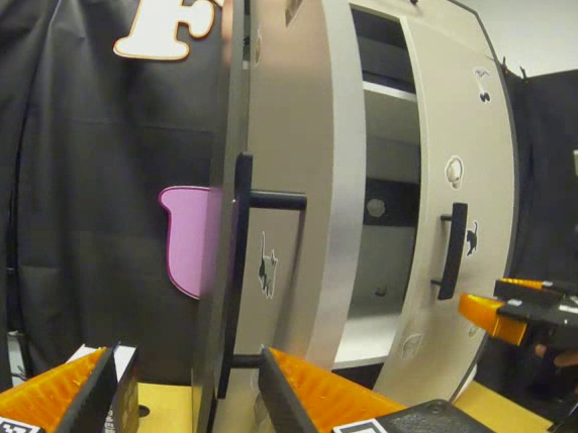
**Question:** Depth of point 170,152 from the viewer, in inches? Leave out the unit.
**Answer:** 24.0

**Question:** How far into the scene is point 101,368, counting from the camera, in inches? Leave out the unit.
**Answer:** 4.0

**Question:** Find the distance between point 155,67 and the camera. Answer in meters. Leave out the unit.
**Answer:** 0.579

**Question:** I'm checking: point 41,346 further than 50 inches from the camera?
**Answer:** No

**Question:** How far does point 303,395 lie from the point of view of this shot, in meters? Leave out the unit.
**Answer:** 0.107

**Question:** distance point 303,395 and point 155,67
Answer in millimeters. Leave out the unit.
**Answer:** 705

